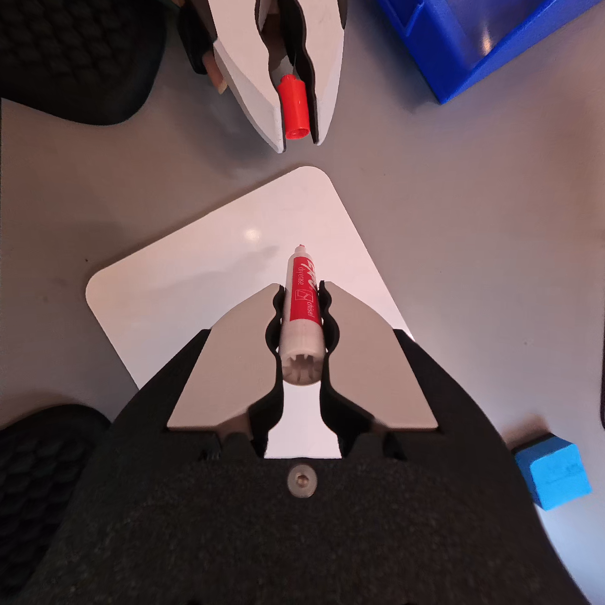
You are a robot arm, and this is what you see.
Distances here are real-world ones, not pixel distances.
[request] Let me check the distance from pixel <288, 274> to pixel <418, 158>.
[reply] 190 millimetres or so.
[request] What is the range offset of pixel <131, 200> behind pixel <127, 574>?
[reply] It's 176 millimetres deeper.
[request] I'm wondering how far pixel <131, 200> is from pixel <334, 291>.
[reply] Roughly 204 millimetres.
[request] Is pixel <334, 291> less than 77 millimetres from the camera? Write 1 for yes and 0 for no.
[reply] 0
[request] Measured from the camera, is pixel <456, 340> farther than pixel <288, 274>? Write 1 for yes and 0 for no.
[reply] 1
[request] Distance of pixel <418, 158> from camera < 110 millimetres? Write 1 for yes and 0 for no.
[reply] 0
